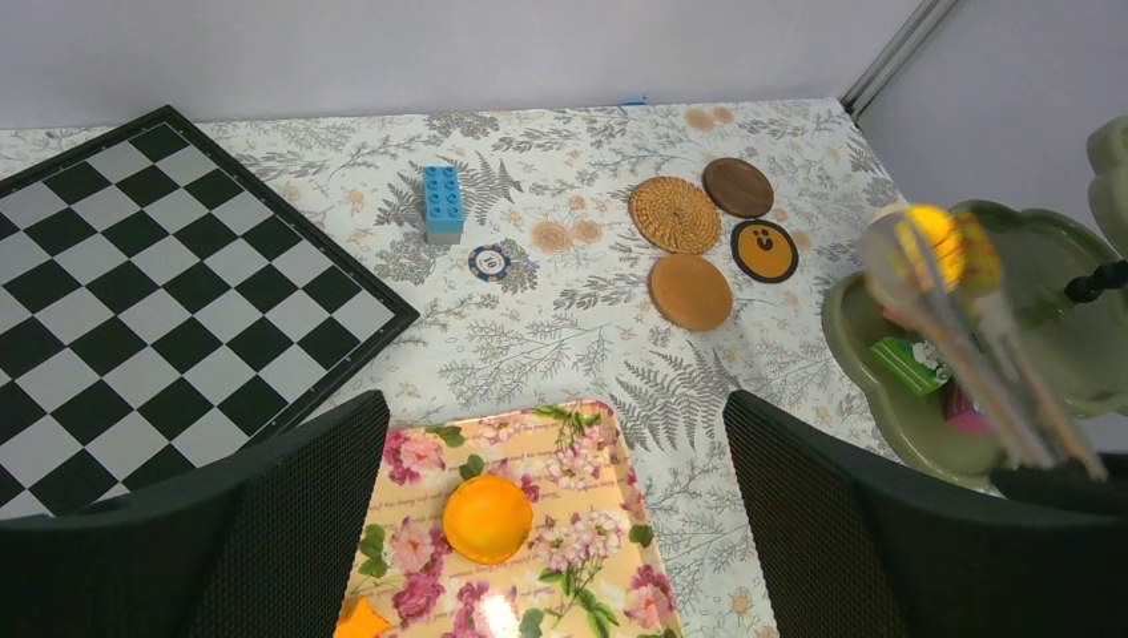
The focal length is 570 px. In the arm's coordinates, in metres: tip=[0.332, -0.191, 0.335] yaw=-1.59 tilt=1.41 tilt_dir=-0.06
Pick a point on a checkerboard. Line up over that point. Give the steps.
Checkerboard: pixel (193, 315)
Where the gripper would land: (457, 563)
Error right in the picture ≈ -0.220 m
Error up in the picture ≈ 0.168 m
Picture right, in the arm's axes = (cos(yaw), sin(yaw)) = (cos(-1.59), sin(-1.59)) = (-0.019, -1.000)
Picture up, in the arm's axes = (-sin(yaw), cos(yaw)) = (1.000, -0.019)
Move = error right × picture right + error up × picture up = -0.220 × (-0.019, -1.000) + 0.168 × (1.000, -0.019) = (0.172, 0.217) m
Target = tip + move = (0.332, -0.191) + (0.172, 0.217) = (0.504, 0.026) m
Distance to move = √(0.172² + 0.217²) = 0.277 m
Lined up already (within 0.02 m)? 0.277 ≥ 0.02, so no
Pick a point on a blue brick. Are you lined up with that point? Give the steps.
Blue brick: pixel (444, 218)
Where the gripper would land: (457, 563)
Error right in the picture ≈ -0.041 m
Error up in the picture ≈ 0.284 m
Picture right, in the arm's axes = (cos(yaw), sin(yaw)) = (cos(-1.59), sin(-1.59)) = (-0.019, -1.000)
Picture up, in the arm's axes = (-sin(yaw), cos(yaw)) = (1.000, -0.019)
Move = error right × picture right + error up × picture up = -0.041 × (-0.019, -1.000) + 0.284 × (1.000, -0.019) = (0.285, 0.036) m
Target = tip + move = (0.332, -0.191) + (0.285, 0.036) = (0.617, -0.155) m
Distance to move = √(0.285² + 0.036²) = 0.287 m
Lined up (within 0.02 m)? 0.287 ≥ 0.02, so no
